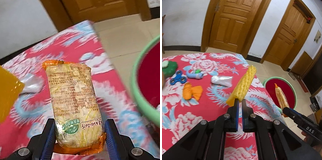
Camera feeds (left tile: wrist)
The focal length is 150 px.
1. the orange-edged snack packet at (74, 104), width
(in m)
0.038
